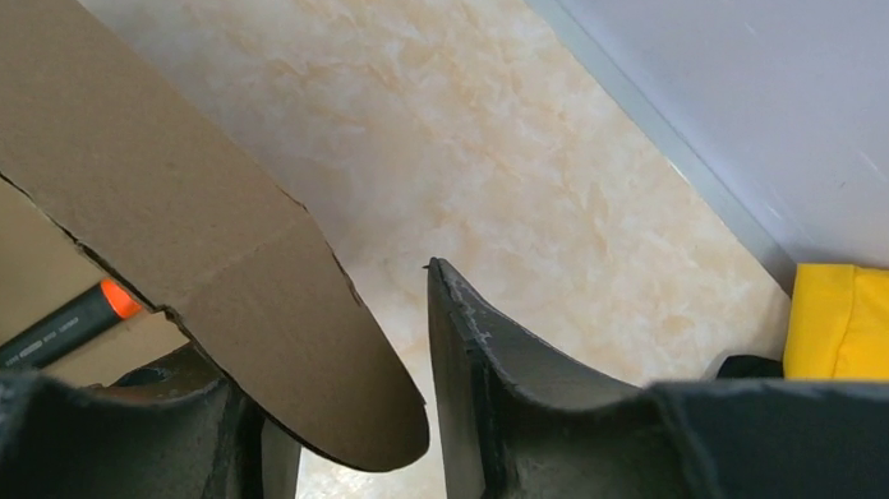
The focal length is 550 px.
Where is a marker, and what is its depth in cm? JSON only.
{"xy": [106, 304], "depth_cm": 32.8}
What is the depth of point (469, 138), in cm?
38.6
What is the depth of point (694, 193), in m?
0.398
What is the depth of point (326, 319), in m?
0.093
